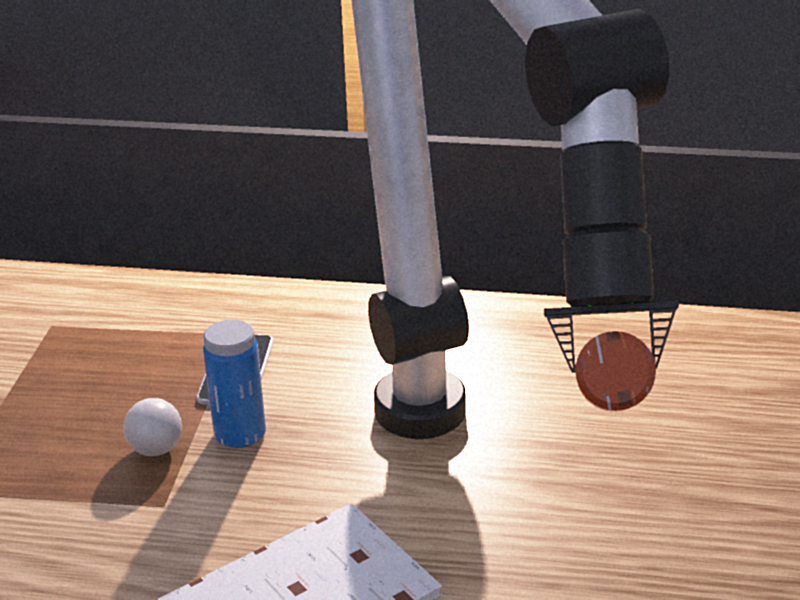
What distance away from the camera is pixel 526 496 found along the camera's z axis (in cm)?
146.9

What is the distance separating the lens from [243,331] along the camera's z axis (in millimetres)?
1501

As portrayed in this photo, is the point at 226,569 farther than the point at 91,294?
No

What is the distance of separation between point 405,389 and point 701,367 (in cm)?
39.0

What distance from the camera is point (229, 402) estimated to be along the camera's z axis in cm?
151.5

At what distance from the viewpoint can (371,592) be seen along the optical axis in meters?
1.331

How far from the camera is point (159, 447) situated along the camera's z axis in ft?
4.973

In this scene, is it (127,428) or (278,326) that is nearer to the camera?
(127,428)

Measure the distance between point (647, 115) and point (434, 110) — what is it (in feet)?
2.224

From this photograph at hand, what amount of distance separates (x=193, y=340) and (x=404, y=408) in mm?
348

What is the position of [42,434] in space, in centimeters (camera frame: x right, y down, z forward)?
(-42.6, 16.0, 158.8)

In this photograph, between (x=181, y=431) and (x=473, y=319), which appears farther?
(x=473, y=319)

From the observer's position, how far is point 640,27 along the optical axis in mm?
1105

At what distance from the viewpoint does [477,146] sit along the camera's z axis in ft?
6.277

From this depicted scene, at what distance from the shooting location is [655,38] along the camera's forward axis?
1.103m

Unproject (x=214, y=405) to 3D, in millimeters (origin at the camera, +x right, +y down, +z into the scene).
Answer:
(-213, 121, 1528)

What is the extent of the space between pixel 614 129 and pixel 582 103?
0.111 feet

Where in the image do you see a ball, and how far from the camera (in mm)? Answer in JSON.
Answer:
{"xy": [152, 427], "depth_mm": 1506}
